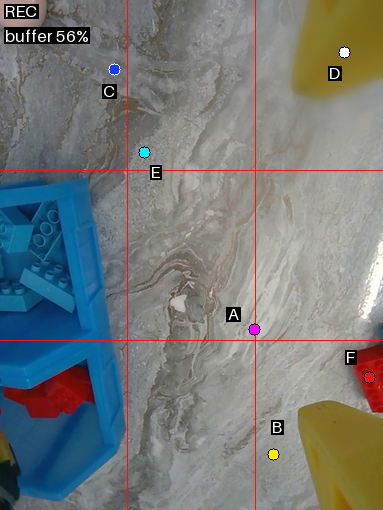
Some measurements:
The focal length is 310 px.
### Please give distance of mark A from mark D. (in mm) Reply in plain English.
Measured point to point, mark A and mark D are 289 millimetres apart.

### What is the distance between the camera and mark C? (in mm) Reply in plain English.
Looking through the camera, mark C is about 268 millimetres away.

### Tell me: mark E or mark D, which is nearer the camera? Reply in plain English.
When mark E and mark D are compared by distance to the camera, the closer is mark D.

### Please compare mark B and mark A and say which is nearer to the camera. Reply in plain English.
The nearer to the camera, of mark B and mark A, is mark A.

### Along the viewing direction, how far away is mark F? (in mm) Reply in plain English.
From the viewpoint of this photo, mark F is 305 millimetres away.

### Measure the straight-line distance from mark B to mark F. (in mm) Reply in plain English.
The segment joining mark B and mark F has a length of 167 millimetres.

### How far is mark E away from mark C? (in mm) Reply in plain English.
Mark E and mark C are 73 millimetres apart.

